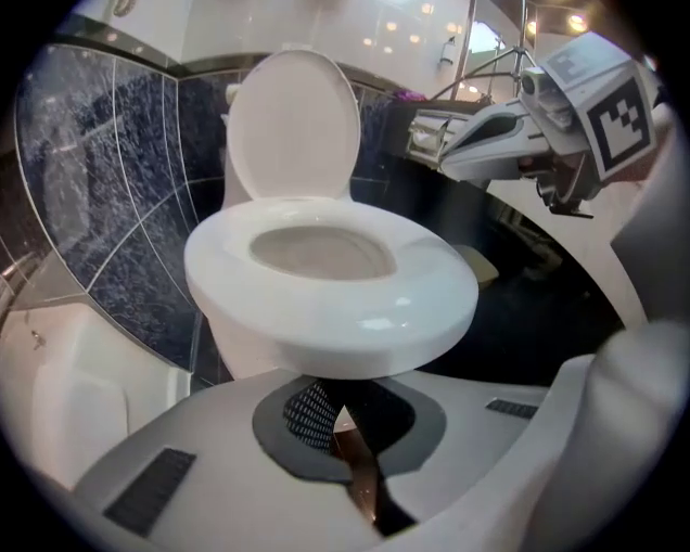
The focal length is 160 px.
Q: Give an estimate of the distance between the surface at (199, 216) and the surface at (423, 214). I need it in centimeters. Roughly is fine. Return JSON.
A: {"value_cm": 113}
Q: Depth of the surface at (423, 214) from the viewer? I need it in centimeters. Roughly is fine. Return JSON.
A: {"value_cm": 83}
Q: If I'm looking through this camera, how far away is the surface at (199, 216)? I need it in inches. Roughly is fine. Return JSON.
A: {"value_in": 22}
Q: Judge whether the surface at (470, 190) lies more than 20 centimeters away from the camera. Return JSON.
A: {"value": true}
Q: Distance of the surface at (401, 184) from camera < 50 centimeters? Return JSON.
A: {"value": false}
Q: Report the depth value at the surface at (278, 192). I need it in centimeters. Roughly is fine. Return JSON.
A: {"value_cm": 40}
